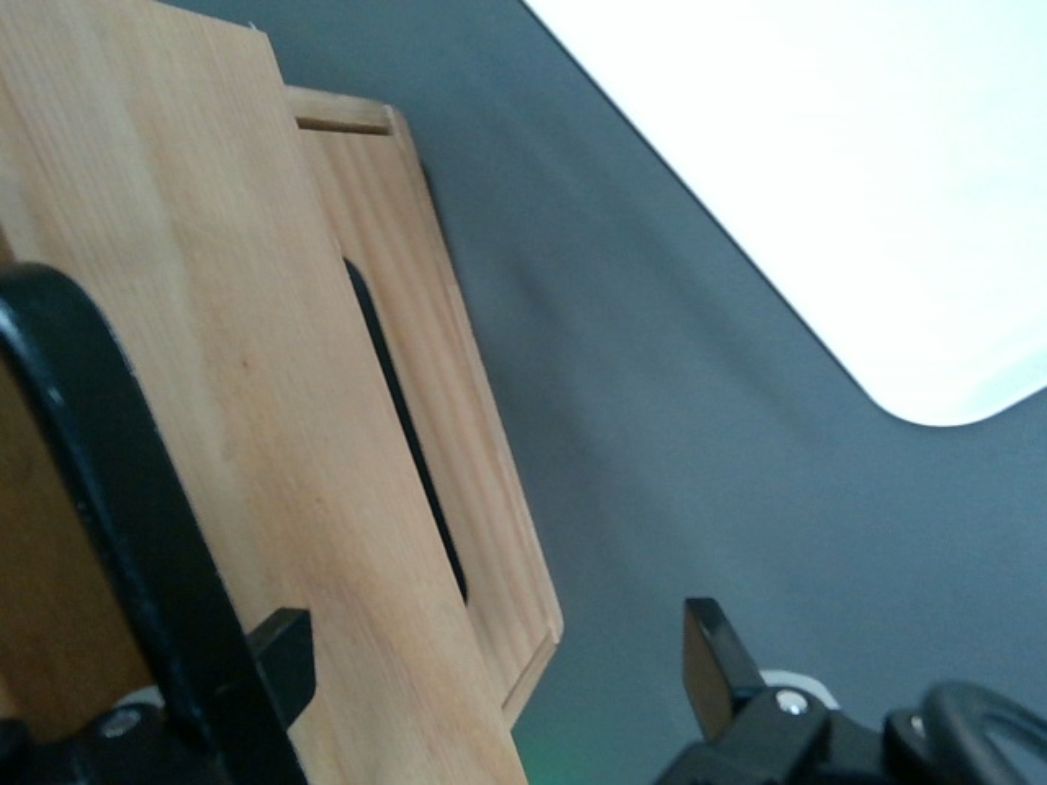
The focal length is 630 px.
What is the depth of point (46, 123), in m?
0.125
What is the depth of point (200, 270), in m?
0.151
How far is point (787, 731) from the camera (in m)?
0.088
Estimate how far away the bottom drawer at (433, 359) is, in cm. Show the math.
Physical span: about 33.9 cm
Opposite edges: (340, 95), (543, 671)
Apparent span = sqrt((543 - 340)^2 + (671 - 95)^2) = 611 px
Depth = focal length * physical span / apparent span = 630 * 33.9 / 611 = 35.0 cm
